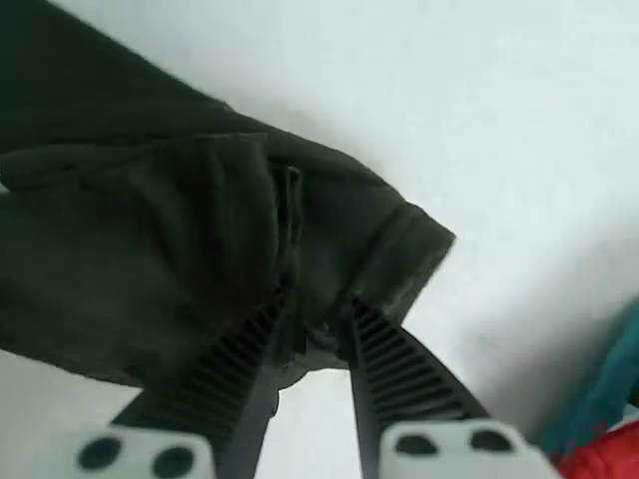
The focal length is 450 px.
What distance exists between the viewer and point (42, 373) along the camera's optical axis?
0.18 metres

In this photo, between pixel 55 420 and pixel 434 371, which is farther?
pixel 55 420

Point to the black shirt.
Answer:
(151, 230)

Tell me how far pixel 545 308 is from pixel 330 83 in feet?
0.42

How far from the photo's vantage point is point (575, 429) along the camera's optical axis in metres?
0.18

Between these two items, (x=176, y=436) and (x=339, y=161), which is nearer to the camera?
(x=176, y=436)

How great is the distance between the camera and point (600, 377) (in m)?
0.18

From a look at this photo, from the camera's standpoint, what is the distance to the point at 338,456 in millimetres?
192

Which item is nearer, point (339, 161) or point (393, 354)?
point (393, 354)

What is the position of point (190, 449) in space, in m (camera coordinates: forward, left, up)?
(0.071, 0.022, -0.033)

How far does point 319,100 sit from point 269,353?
10.4 cm

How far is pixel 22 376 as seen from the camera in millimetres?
176

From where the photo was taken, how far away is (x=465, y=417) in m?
0.08

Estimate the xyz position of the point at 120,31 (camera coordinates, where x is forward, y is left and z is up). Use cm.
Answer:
(16.3, 7.5, 7.5)

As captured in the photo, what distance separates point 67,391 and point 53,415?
0.01m

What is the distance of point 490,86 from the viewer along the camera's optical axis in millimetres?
176

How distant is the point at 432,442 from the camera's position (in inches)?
2.89

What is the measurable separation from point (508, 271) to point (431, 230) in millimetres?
44
